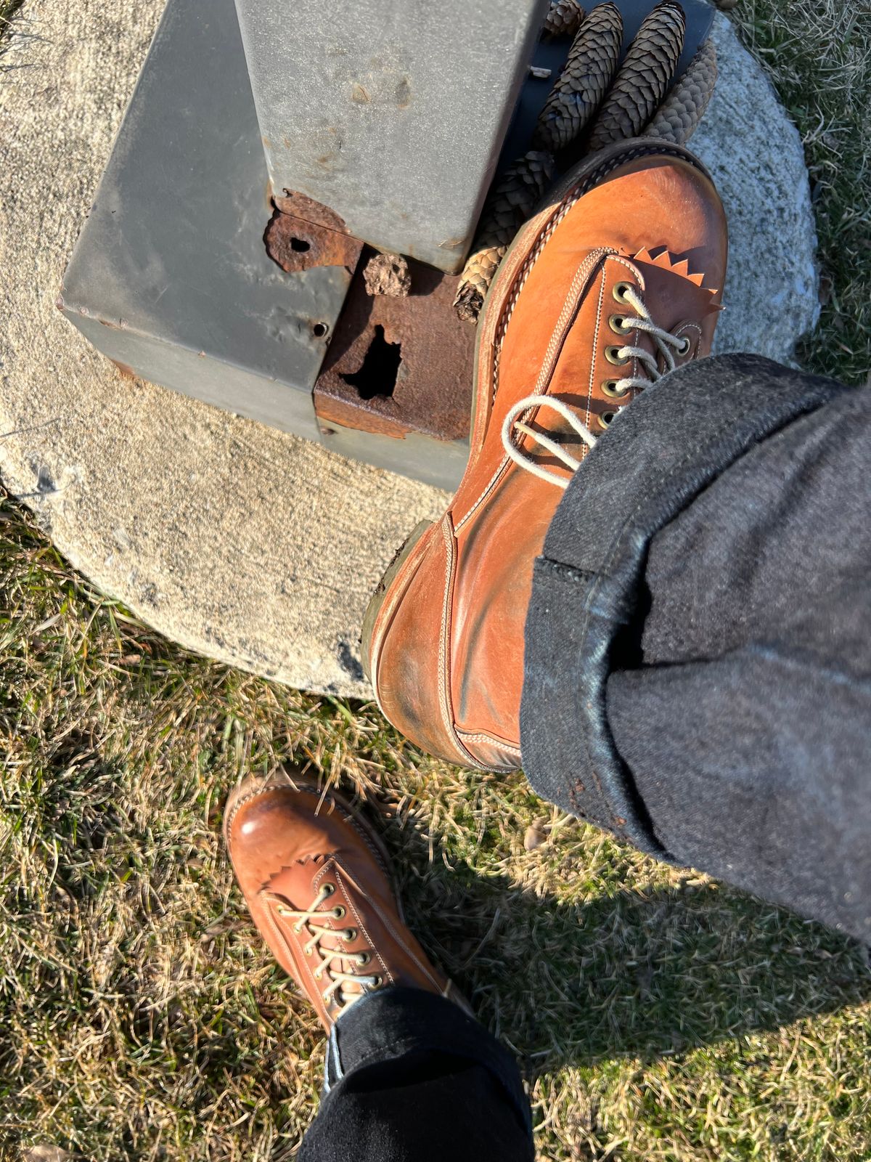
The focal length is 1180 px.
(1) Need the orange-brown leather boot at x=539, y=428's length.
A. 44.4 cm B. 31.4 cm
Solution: B
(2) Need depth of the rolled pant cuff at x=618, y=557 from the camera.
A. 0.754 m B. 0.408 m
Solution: B
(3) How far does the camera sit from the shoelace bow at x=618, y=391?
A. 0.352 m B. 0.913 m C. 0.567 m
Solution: C
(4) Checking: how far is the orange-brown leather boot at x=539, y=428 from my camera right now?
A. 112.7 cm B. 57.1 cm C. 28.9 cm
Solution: B
